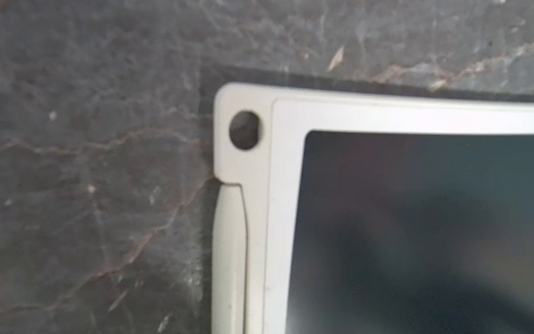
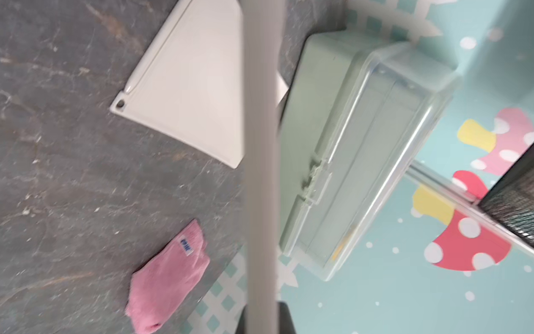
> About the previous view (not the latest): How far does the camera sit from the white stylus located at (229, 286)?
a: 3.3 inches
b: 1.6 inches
a
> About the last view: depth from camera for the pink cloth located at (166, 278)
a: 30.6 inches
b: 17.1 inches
b
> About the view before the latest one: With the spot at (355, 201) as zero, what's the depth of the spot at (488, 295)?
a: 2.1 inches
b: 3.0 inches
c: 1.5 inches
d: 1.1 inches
d
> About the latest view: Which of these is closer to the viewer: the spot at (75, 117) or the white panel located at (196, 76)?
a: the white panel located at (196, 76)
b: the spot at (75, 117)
b
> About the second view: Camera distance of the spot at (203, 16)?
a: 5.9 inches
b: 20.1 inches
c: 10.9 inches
c
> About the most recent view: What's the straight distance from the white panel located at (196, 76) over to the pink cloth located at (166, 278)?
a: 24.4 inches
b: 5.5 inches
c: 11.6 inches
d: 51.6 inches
c
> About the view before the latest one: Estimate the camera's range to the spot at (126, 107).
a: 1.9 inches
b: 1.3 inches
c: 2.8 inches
c
